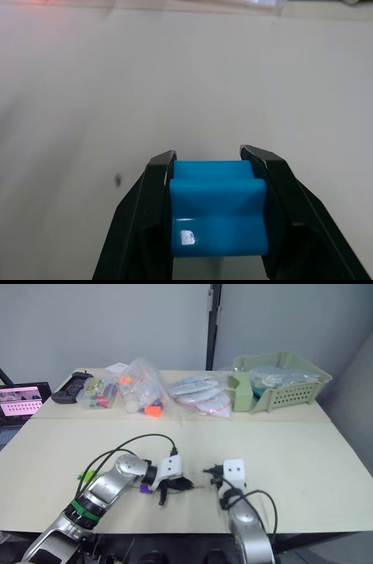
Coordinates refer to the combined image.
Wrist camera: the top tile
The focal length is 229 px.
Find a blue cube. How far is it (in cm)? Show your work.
Position in the image: (218, 216)
Edges: (217, 161), (220, 256)
Apparent span = √((220 − 217)² + (256 − 161)²) = 95 px
True span ≈ 3.1 cm
Distance = focal length × true span ÷ apparent span = 229 × 3.1 ÷ 95 = 7.5 cm
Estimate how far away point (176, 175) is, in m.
0.076
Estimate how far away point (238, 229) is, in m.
0.066
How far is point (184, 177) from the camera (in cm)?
7.6
